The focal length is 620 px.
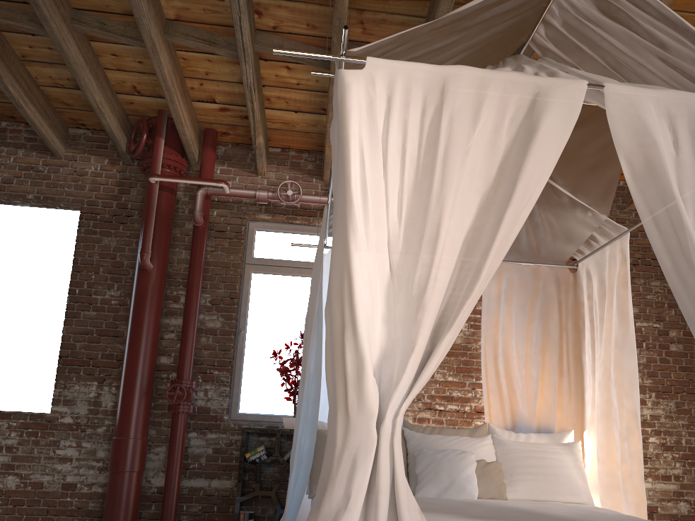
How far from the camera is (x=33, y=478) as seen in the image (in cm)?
500

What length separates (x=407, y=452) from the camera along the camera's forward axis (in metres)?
3.92

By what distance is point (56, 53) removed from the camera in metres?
4.77

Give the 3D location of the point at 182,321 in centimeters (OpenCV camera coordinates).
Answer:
(-141, 53, 541)

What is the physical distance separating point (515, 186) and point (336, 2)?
6.89 feet

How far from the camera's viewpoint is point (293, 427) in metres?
4.98

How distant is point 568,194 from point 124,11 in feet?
10.1

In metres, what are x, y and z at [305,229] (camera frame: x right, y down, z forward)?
(-0.39, -0.28, 5.77)

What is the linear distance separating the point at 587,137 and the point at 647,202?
147 centimetres

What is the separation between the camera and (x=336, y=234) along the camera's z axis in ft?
6.76

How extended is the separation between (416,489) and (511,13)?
2.50m

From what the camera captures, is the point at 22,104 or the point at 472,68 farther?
the point at 22,104

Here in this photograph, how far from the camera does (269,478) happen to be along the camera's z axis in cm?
510

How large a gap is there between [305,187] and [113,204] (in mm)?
1674

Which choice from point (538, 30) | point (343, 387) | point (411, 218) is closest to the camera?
point (343, 387)

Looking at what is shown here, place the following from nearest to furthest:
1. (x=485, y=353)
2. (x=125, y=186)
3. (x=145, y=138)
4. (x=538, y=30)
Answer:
(x=538, y=30) → (x=485, y=353) → (x=145, y=138) → (x=125, y=186)

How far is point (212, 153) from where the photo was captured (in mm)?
5575

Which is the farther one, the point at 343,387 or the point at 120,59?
the point at 120,59

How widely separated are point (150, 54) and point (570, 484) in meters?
3.82

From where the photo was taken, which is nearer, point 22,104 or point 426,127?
point 426,127

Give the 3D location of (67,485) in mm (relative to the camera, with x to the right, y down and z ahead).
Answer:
(-2241, 1807, 4996)

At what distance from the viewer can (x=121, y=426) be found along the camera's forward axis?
4857 mm

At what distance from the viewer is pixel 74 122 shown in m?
5.70
